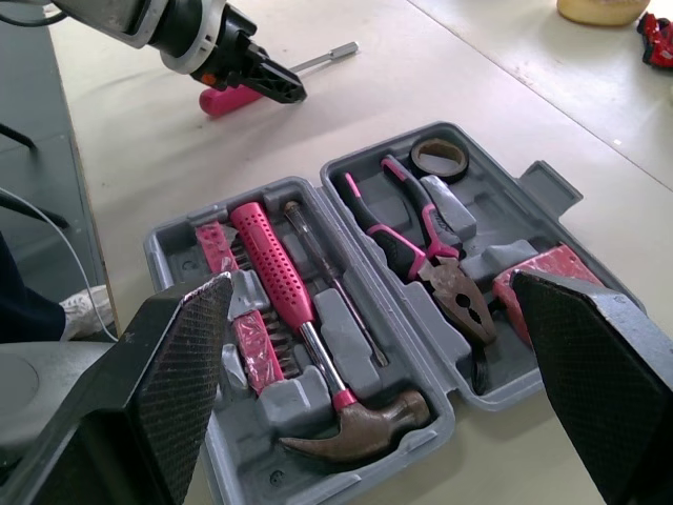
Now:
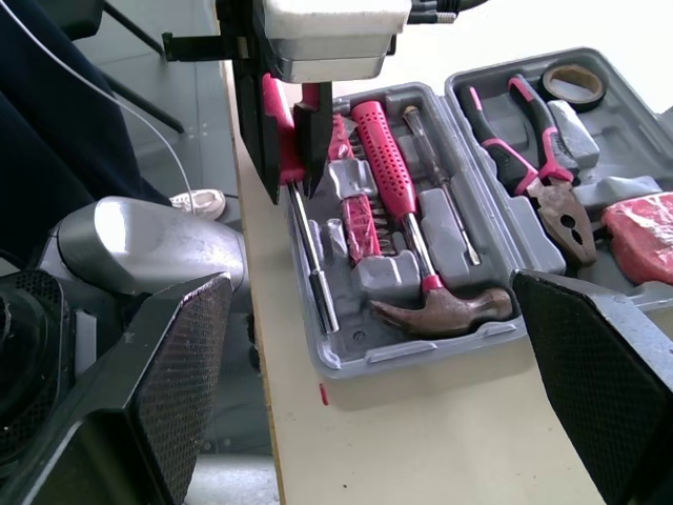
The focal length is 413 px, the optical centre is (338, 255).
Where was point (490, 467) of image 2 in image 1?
out of view
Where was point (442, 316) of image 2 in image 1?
[359, 438]
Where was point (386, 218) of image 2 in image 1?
[283, 331]
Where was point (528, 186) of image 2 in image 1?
[419, 270]
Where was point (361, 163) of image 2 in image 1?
[247, 274]
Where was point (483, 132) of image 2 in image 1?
[366, 219]
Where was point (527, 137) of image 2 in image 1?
[409, 215]
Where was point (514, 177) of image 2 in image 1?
[404, 262]
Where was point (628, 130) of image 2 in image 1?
[496, 195]
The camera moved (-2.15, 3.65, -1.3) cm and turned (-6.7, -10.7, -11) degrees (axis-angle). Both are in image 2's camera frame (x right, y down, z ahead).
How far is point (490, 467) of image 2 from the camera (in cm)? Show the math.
Match in image 1: out of view, so can't triangulate
Depth by eye ≈ 19.3 cm
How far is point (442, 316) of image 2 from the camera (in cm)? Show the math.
Match in image 1: (359, 438)
Lens distortion: small
Corrected for the turn = (359, 438) rotated by (6.7, 10.7, 11) degrees = (405, 394)
Disparity in y = 394 − 316 = 78 px
Pixels from centre = 394 − 255 = 139 px
Depth = (focal length × move down − pixels from centre × move ahead) ÷ disparity = (413 × 3.65 − 139 × (-1.3)) ÷ 78 = (1507.45 − (-180.7)) ÷ 78 = 1688.15 ÷ 78 = 21.6 cm
